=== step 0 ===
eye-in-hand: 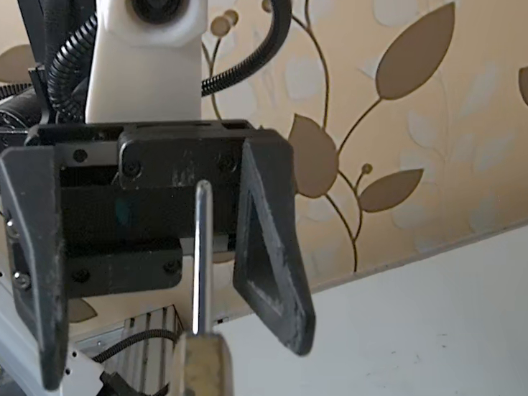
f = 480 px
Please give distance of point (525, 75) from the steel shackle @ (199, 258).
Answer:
About 79.1 centimeters
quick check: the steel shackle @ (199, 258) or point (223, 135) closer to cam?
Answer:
The steel shackle @ (199, 258)
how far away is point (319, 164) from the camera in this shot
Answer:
About 78.5 centimeters
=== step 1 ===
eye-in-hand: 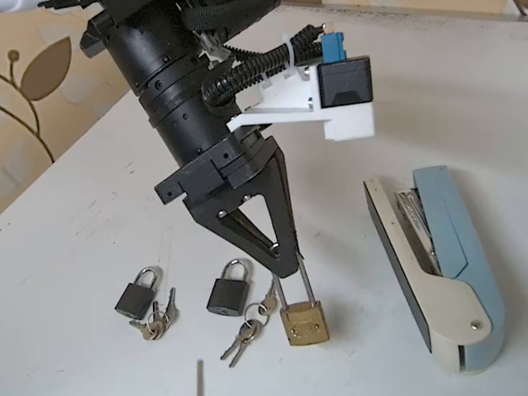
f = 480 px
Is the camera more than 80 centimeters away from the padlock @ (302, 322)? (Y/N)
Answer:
N
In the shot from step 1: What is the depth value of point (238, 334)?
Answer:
About 41.1 centimeters
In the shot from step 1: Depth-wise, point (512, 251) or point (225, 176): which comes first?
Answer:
Point (225, 176)
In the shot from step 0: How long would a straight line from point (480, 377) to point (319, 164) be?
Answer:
About 34.0 centimeters
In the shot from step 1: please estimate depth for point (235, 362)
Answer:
About 40.0 centimeters
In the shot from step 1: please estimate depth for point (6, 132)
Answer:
About 70.0 centimeters
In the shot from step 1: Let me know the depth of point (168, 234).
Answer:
About 51.8 centimeters
